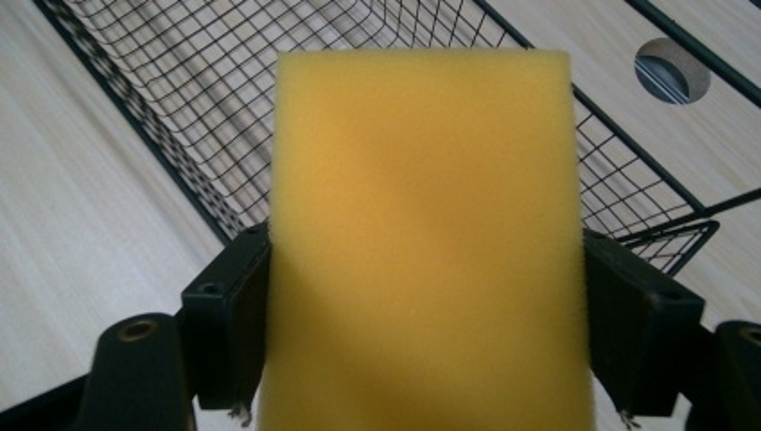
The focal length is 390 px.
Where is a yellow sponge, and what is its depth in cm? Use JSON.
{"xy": [426, 324], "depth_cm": 7.6}
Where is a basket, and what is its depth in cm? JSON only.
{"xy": [178, 56], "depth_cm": 24.6}
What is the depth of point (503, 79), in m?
0.082
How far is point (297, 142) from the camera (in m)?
0.082
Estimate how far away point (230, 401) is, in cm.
6.8
